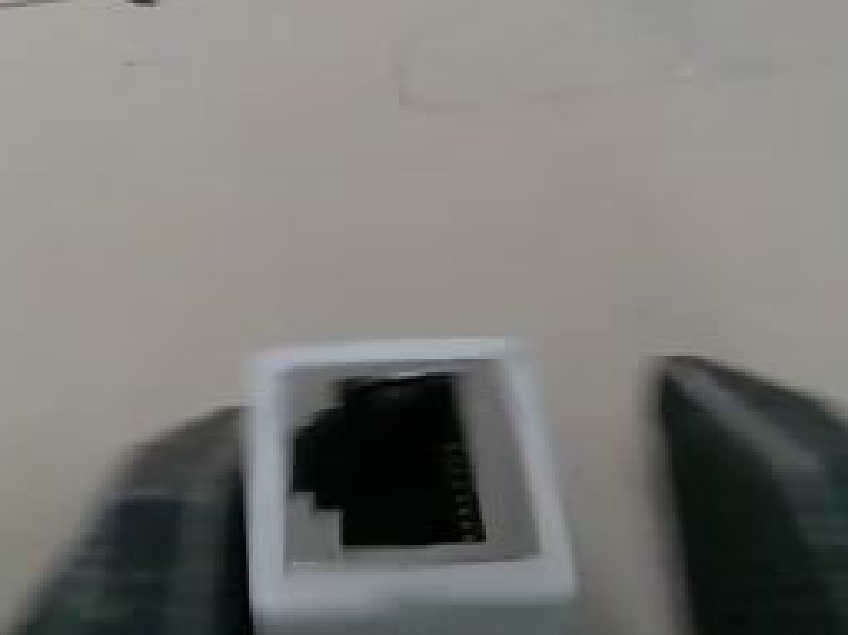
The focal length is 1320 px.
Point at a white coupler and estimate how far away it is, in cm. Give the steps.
Position in the image: (410, 593)
Edges: (254, 632), (575, 607)
Size in pixels = sqrt((575 - 254)^2 + (632 - 607)^2) = 322 px
Real size: about 2.0 cm
Depth = focal length * real size / size in pixels = 1320 * 2.0 / 322 = 8.2 cm
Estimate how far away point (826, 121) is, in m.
0.157
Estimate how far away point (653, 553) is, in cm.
10.3
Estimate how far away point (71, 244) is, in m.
0.145
